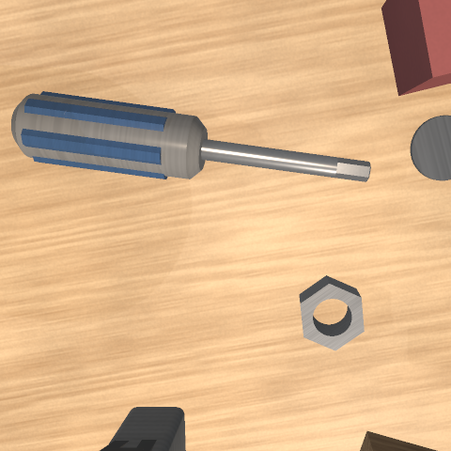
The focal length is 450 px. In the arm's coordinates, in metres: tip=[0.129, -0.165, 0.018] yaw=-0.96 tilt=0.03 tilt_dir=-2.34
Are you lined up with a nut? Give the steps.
Nut: at (335, 330)
Spot straight below the gripper: (318, 332)
Offset right in the image ≈ 0.006 m
Offset up in the image ≈ 0.000 m
Image right, in the arm's axes = (cos(yaw), sin(yaw)) = (cos(-0.96), sin(-0.96)) = (0.574, -0.819)
Image up, in the arm's axes = (-sin(yaw), cos(yaw)) = (0.819, 0.574)
Move = offset right * image right + offset up * image up = 0.006 * (0.574, -0.819) + 0.000 * (0.819, 0.574) = (0.003, -0.005) m
Goal = tip + move = (0.129, -0.165) + (0.003, -0.005) = (0.132, -0.170) m
Length of the move = sqrt(0.003^2 + (-0.005)^2) = 0.006 m
Lined up (within 0.02 m)? 0.006 < 0.02, so yes
